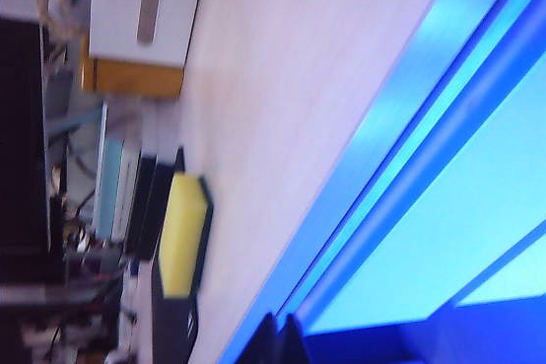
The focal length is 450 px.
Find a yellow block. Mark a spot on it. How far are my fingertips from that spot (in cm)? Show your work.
Where the fingertips would meet: pixel (278, 319), depth ≈ 9.6 cm
Yellow block: pixel (186, 210), depth ≈ 42.0 cm
Ahead = object depth - fingertip depth = 42.0 - 9.6 = 32.4 cm
Right of the fingertips ≈ -11.6 cm
Down from the fingertips ≈ 2.5 cm
Total distance = √(ahead² + right² + down²) = √(32.4² + (-11.6)² + 2.5²) = 34.5 cm
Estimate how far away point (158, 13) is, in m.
0.58
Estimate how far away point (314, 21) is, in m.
0.24
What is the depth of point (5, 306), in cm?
125.5
